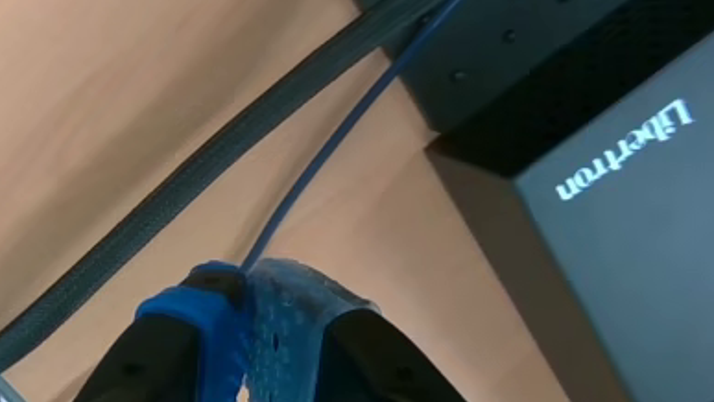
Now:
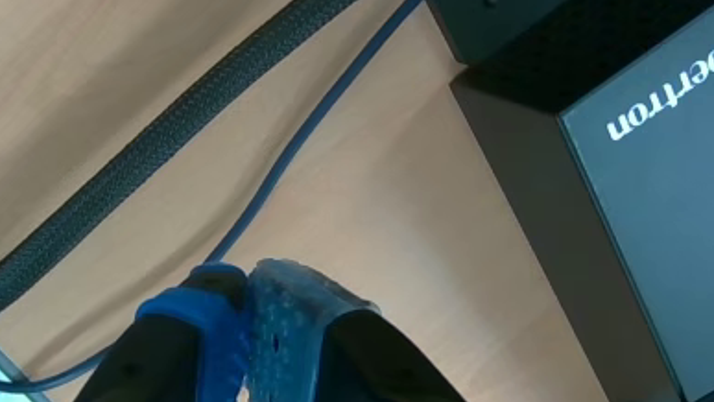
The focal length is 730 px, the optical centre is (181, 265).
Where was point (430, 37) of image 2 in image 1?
[404, 109]
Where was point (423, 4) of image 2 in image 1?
[397, 80]
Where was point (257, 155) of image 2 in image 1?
[251, 216]
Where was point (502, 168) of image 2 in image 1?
[475, 224]
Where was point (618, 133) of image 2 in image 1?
[568, 194]
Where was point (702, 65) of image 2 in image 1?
[637, 134]
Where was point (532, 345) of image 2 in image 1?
[515, 388]
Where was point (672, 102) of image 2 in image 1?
[614, 166]
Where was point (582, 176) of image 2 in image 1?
[539, 231]
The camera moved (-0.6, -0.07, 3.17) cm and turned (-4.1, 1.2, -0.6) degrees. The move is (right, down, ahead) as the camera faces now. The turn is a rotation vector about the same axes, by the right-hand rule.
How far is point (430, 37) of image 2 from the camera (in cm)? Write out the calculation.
Same point in image 1: (404, 109)
Lens distortion: small
With the camera's turn undone = (404, 109) rotated by (4.1, -1.2, 0.6) degrees = (393, 57)
Disparity in x = 393 - 430 = -37 px
Pixels from centre = 393 - 181 = 212 px
Depth = (focal length · move right - pixels from centre · move ahead) / disparity = (730 · (-0.6) - 212 · 3.17) / (-37) = (-438 - 672.04) / (-37) = -1110.04 / (-37) = 30.0 cm
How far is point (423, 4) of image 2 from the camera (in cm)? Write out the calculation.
Same point in image 1: (397, 80)
Lens distortion: small
With the camera's turn undone = (397, 80) rotated by (4.1, -1.2, 0.6) degrees = (387, 27)
Disparity in x = 387 - 423 = -36 px
Pixels from centre = 387 - 181 = 206 px
Depth = (focal length · move right - pixels from centre · move ahead) / disparity = (730 · (-0.6) - 206 · 3.17) / (-36) = (-438 - 653.02) / (-36) = -1091.02 / (-36) = 30.3 cm
